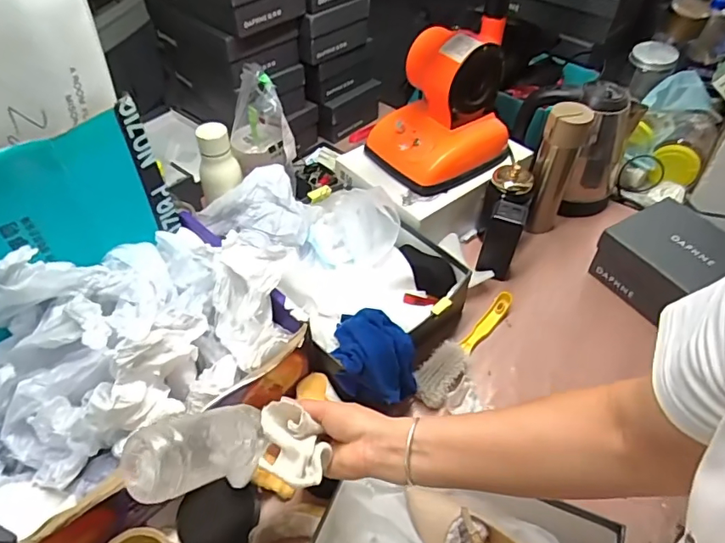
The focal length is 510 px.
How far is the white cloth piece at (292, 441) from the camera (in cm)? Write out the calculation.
Endpoints: (294, 399), (294, 487)
True size ≈ 8.2 cm
Size in pixels = 487 - 399 = 88 px
Depth = focal length * true size / size in pixels = 510 * 8.2 / 88 = 47.5 cm
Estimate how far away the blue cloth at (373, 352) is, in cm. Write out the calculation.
Endpoints: (373, 309), (373, 407)
True size ≈ 13.2 cm
Size in pixels = 407 - 309 = 98 px
Depth = focal length * true size / size in pixels = 510 * 13.2 / 98 = 68.7 cm
